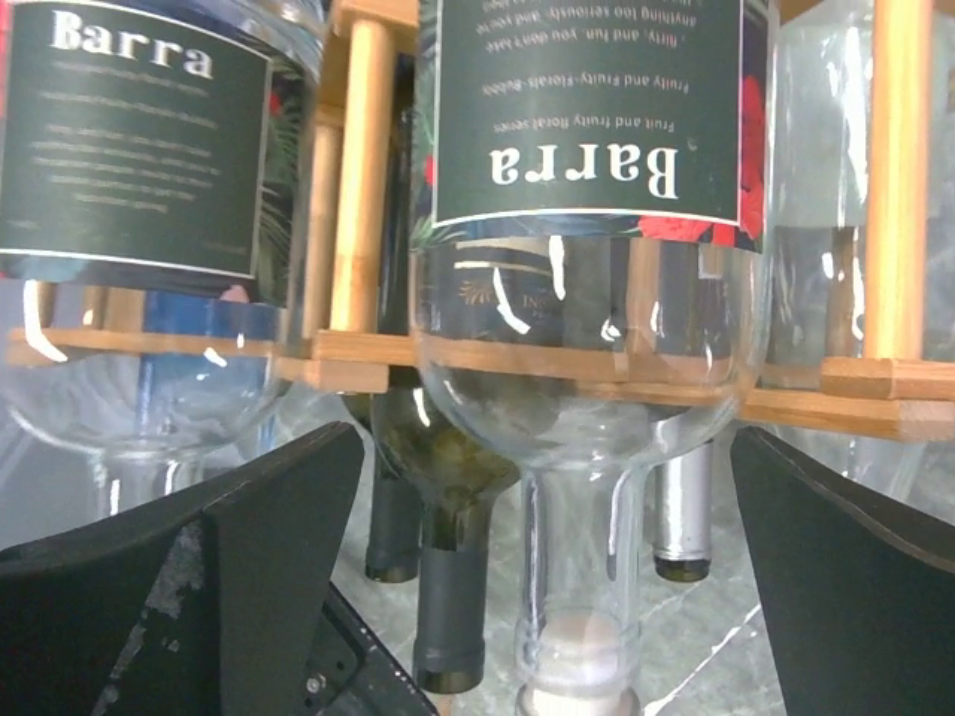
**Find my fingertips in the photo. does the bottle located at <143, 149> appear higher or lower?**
Higher

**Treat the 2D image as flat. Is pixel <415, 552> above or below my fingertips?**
Below

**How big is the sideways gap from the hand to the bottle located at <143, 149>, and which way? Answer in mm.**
111 mm left

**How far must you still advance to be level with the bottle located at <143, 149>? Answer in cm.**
7.4 cm

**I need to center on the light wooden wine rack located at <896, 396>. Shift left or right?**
Right

